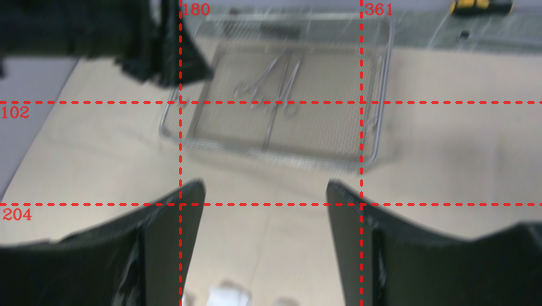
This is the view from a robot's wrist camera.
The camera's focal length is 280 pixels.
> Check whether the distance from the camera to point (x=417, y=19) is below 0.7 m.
Yes.
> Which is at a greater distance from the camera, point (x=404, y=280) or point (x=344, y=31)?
Point (x=344, y=31).
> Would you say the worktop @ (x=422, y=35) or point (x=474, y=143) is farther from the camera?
The worktop @ (x=422, y=35).
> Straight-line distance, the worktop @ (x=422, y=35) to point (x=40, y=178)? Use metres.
~0.808 m.
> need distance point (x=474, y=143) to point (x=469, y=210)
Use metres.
~0.095 m.
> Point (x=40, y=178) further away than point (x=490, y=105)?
Yes.
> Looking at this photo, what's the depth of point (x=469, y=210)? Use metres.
~0.363 m.
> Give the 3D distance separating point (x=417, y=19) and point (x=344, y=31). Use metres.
~0.125 m.
